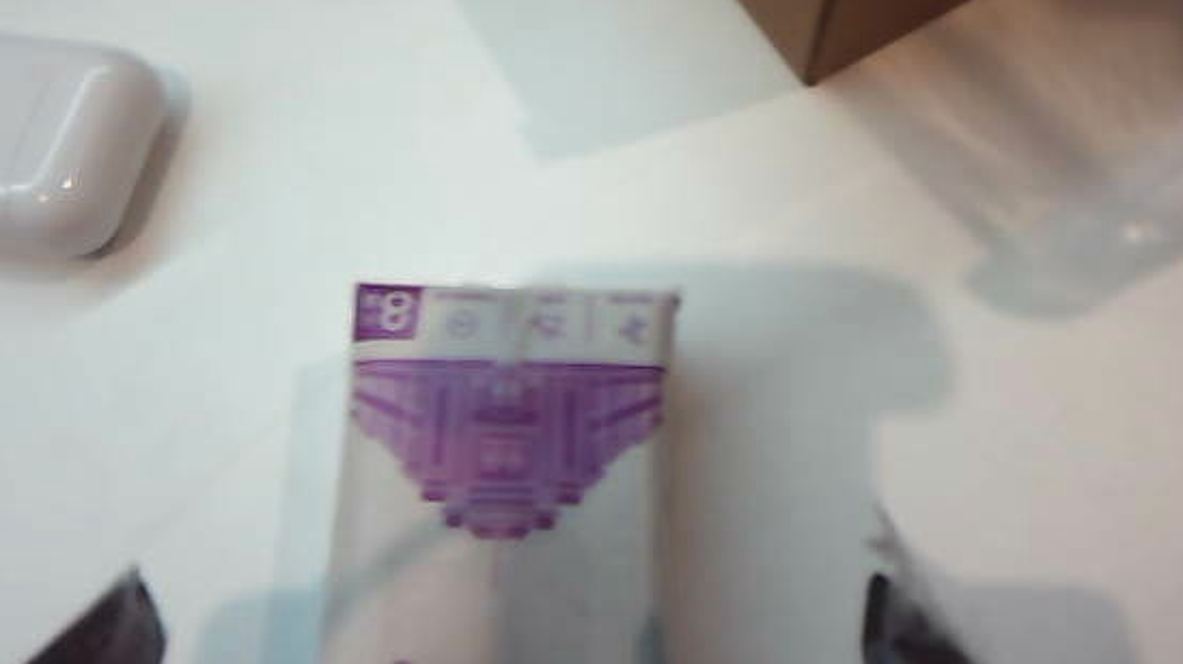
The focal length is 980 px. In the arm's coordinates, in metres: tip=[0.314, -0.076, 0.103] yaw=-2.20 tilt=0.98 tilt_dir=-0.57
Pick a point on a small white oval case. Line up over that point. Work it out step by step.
Small white oval case: at (24, 145)
Spot straight below the gripper: (559, 644)
Error right in the picture ≈ -0.103 m
Error up in the picture ≈ 0.083 m
Picture right, in the arm's axes = (cos(yaw), sin(yaw)) = (cos(-2.20), sin(-2.20)) = (-0.589, -0.808)
Picture up, in the arm's axes = (-sin(yaw), cos(yaw)) = (0.808, -0.589)
Move = error right * picture right + error up * picture up = -0.103 * (-0.589, -0.808) + 0.083 * (0.808, -0.589) = (0.128, 0.034) m
Goal = tip + move = (0.314, -0.076) + (0.128, 0.034) = (0.442, -0.042) m
Distance to move = sqrt(0.128^2 + 0.034^2) = 0.132 m
Lined up before moving (within 0.02 m)? 0.132 >= 0.02, so no
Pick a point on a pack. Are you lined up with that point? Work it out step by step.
Pack: at (509, 503)
Spot straight below the gripper: (559, 644)
Error right in the picture ≈ -0.008 m
Error up in the picture ≈ 0.018 m
Picture right, in the arm's axes = (cos(yaw), sin(yaw)) = (cos(-2.20), sin(-2.20)) = (-0.589, -0.808)
Picture up, in the arm's axes = (-sin(yaw), cos(yaw)) = (0.808, -0.589)
Move = error right * picture right + error up * picture up = -0.008 * (-0.589, -0.808) + 0.018 * (0.808, -0.589) = (0.019, -0.004) m
Goal = tip + move = (0.314, -0.076) + (0.019, -0.004) = (0.333, -0.080) m
Distance to move = sqrt(0.019^2 + (-0.004)^2) = 0.019 m
Lined up (within 0.02 m)? 0.019 < 0.02, so yes
